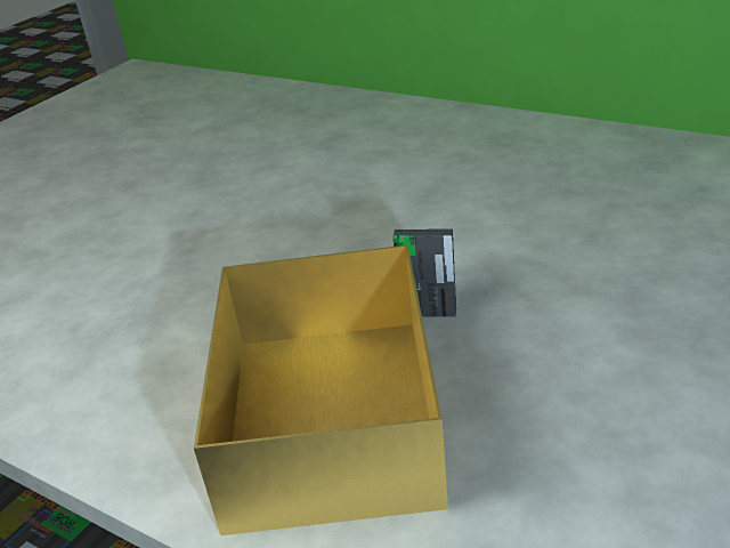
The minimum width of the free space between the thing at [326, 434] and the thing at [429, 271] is 1.3 centimeters.
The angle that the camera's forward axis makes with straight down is 56 degrees.
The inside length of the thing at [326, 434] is 23.3 centimeters.
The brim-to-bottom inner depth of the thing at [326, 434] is 9.4 centimeters.
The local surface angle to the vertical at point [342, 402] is 90 degrees.
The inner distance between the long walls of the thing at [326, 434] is 17.4 centimeters.
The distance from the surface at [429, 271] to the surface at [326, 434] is 27.1 centimeters.
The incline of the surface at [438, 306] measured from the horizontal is 90 degrees.
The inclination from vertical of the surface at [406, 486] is 0 degrees.
